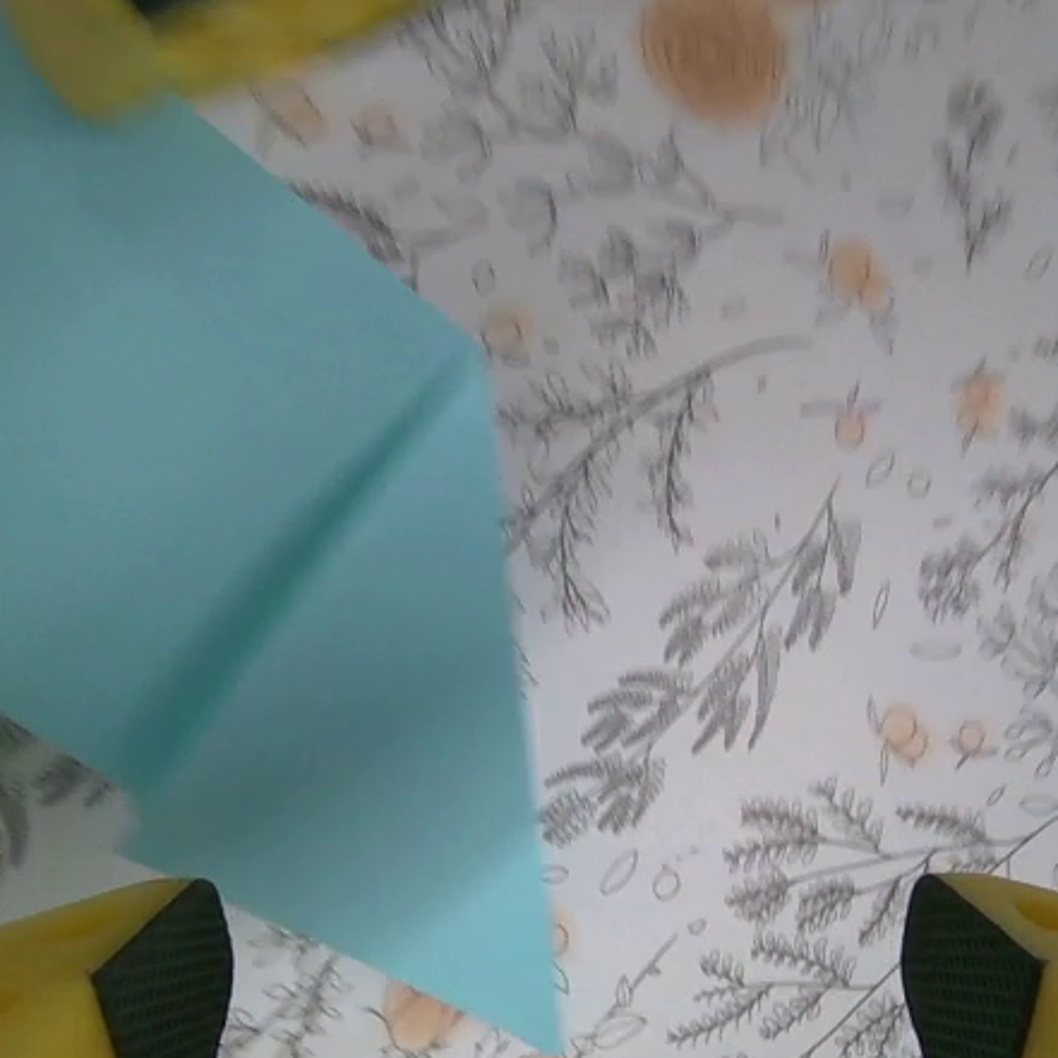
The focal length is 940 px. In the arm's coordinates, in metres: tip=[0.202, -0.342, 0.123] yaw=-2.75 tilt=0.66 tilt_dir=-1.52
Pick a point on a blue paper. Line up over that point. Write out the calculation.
Blue paper: pixel (125, 445)
Spot straight below the gripper: (464, 844)
Offset right in the image ≈ -0.054 m
Offset up in the image ≈ 0.060 m
Image right, in the arm's axes = (cos(yaw), sin(yaw)) = (cos(-2.75), sin(-2.75)) = (-0.924, -0.382)
Image up, in the arm's axes = (-sin(yaw), cos(yaw)) = (0.382, -0.924)
Move = offset right * image right + offset up * image up = -0.054 * (-0.924, -0.382) + 0.060 * (0.382, -0.924) = (0.073, -0.035) m
Target = tip + move = (0.202, -0.342) + (0.073, -0.035) = (0.275, -0.377) m
Length of the move = sqrt(0.073^2 + (-0.035)^2) = 0.081 m
Lined up before the move (within 0.02 m)? 0.081 >= 0.02, so no
